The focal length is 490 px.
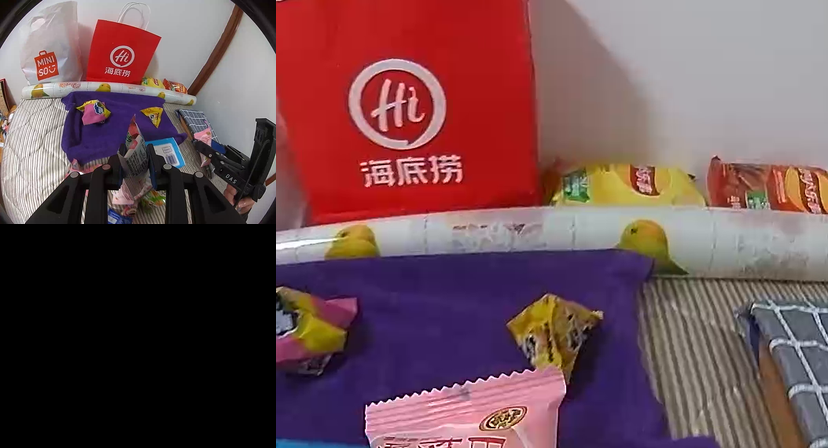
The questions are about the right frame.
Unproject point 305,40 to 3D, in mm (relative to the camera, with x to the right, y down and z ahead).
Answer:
(-196, -169, 356)

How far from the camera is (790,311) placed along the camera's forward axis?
1.116 feet

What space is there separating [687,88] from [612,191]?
0.156 metres

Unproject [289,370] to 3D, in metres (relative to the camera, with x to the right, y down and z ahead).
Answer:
(-0.194, 0.103, 0.309)

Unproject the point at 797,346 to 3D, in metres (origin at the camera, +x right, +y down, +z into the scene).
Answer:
(0.175, 0.074, 0.303)

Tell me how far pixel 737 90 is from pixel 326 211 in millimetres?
455

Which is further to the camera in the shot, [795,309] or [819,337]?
[795,309]

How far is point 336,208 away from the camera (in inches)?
17.48

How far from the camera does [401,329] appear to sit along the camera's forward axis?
1.186 feet

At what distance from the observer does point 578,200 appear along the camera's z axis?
469 mm

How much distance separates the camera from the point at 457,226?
398 mm

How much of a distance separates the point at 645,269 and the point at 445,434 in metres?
0.286

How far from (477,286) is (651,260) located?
141mm

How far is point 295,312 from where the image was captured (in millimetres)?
304

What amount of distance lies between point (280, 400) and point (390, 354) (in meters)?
0.091

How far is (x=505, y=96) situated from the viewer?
0.394 m

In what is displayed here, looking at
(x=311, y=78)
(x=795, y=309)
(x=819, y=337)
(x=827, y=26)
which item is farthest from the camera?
(x=827, y=26)

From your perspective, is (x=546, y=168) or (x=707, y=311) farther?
(x=546, y=168)

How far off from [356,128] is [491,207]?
141 mm

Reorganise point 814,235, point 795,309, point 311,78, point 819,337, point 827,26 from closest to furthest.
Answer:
point 819,337, point 795,309, point 311,78, point 814,235, point 827,26

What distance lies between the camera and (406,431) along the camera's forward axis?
0.104 m

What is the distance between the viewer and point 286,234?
0.399 m

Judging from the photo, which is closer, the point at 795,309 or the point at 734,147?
the point at 795,309
